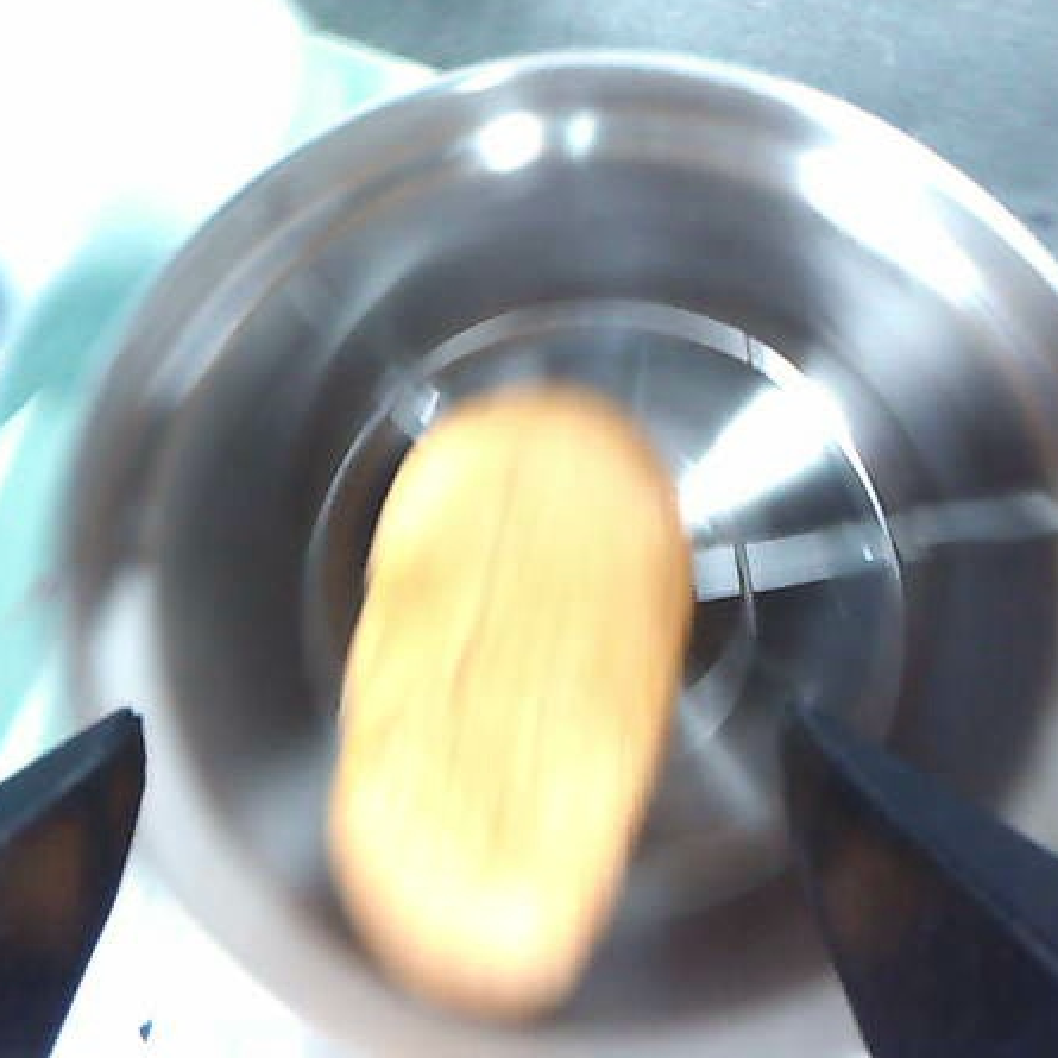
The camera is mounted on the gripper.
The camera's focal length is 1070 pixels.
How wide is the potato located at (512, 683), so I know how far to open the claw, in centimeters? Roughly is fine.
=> 5 cm
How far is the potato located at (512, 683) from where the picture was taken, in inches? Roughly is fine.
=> 6 in
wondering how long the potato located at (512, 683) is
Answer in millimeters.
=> 97 mm
